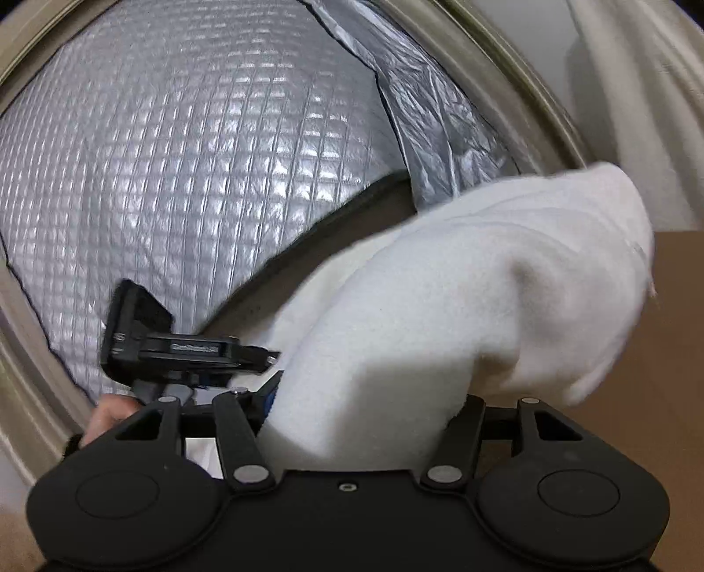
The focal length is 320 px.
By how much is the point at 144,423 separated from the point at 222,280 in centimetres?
73.2

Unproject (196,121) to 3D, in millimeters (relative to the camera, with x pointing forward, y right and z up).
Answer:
(704, -393, 503)

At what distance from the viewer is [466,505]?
50mm

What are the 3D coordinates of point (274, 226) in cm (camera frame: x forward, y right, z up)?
(73.1, -16.0, 19.4)

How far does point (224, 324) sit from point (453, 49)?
3.482 feet

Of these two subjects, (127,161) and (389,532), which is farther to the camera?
(127,161)

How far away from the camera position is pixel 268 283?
900 millimetres

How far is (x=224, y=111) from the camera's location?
2.303 ft

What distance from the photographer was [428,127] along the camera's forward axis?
2.717 ft

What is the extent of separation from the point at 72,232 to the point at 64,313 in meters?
0.258

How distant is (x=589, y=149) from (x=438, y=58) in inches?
21.69

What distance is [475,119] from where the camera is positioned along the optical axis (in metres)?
0.770

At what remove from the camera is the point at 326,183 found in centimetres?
70.7

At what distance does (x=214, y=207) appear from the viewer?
73.4 centimetres

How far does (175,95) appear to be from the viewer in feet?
2.259

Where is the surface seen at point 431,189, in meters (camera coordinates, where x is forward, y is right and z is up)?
(0.884, 0.252, 0.351)

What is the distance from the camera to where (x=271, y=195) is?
724mm

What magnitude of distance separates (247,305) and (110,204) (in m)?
0.514

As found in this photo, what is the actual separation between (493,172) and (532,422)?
92.9 cm

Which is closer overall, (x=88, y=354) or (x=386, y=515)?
(x=386, y=515)

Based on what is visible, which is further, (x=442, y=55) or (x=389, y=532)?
(x=442, y=55)
